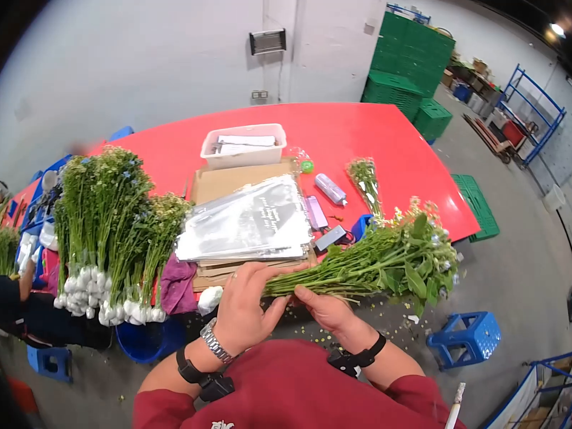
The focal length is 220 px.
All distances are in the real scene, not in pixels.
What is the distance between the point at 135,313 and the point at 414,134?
2132 millimetres

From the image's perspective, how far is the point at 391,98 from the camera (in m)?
2.04

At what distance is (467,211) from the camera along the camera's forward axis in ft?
4.01

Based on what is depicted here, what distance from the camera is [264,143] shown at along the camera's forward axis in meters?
1.14

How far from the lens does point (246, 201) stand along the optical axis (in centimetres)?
84.9

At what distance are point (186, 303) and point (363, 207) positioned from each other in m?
0.87

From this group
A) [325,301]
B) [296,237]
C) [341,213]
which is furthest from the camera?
[341,213]

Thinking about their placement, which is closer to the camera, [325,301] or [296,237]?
[325,301]

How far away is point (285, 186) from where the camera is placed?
2.920 feet

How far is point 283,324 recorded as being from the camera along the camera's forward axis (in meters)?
1.41

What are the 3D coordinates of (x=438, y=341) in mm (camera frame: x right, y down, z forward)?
(1177, 987, 1190)

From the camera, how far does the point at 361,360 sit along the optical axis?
32.7 cm

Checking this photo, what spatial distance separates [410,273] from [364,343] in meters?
0.17

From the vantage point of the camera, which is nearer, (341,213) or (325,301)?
(325,301)

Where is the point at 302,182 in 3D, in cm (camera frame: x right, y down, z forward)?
(7.8, -15.5, 104.2)

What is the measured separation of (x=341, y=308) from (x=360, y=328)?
57 mm

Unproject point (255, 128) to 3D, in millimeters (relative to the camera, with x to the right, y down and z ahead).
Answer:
(-175, -483, 1170)

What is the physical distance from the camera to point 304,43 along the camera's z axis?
64.76 inches

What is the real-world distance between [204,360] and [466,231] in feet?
5.92

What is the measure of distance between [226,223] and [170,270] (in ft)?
0.95

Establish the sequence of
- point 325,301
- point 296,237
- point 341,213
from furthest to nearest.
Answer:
point 341,213, point 296,237, point 325,301

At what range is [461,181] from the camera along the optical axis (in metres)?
1.49
